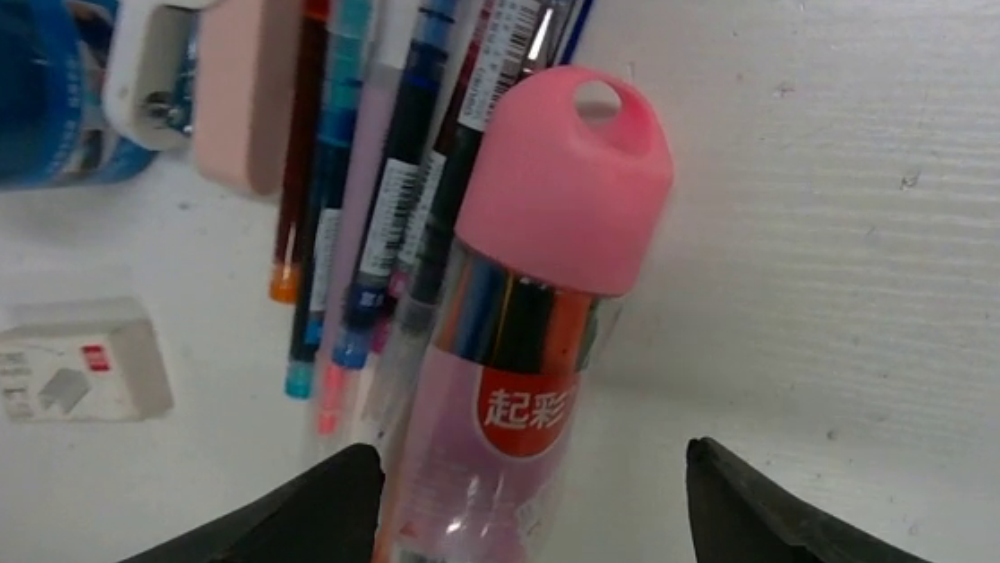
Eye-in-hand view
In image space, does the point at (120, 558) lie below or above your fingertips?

below

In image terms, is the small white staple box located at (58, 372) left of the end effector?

yes

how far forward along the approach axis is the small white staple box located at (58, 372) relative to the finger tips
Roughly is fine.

57 mm

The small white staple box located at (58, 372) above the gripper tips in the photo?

yes

